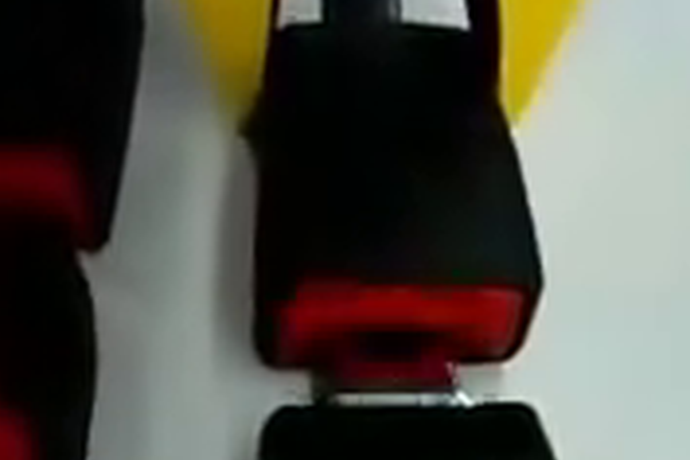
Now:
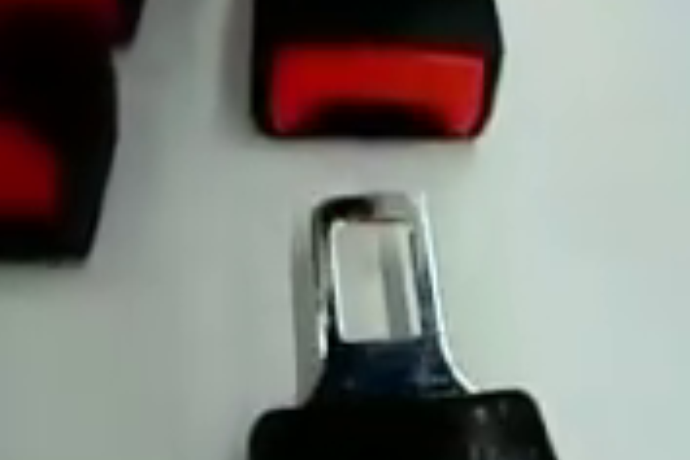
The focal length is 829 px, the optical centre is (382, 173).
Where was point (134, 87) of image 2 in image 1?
[111, 294]
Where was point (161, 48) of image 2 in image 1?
[141, 248]
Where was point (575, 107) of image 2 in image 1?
[607, 309]
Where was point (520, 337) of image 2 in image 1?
out of view
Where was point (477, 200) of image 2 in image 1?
hidden
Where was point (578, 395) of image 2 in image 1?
out of view
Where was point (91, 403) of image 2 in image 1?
out of view
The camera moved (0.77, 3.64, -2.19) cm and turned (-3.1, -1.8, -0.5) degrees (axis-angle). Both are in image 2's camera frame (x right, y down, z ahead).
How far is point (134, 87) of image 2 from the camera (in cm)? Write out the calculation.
Match in image 1: (111, 294)
Lens distortion: too large to triangulate
Depth by eye ~ 18.8 cm
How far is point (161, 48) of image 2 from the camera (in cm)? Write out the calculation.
Match in image 1: (141, 248)
Lens distortion: too large to triangulate
Depth by eye ~ 19.5 cm
